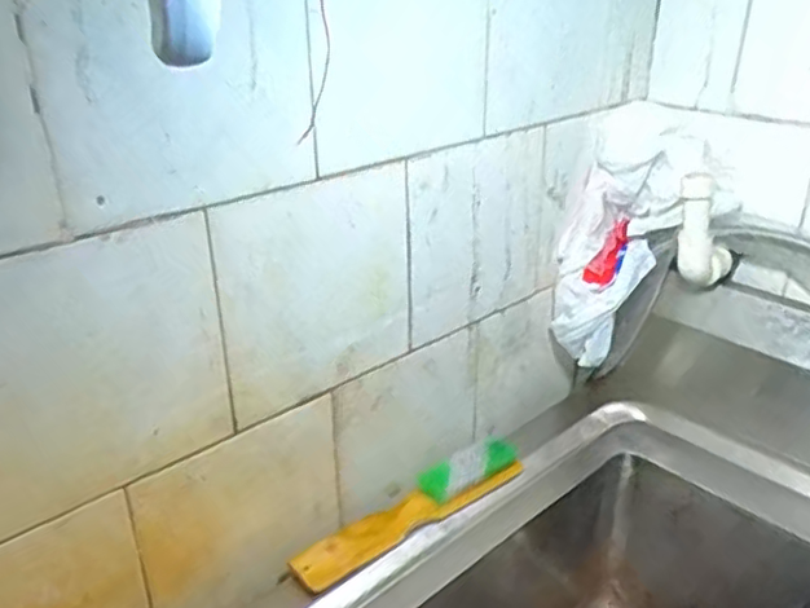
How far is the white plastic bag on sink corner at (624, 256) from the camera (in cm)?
64.1
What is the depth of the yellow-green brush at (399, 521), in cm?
55.6
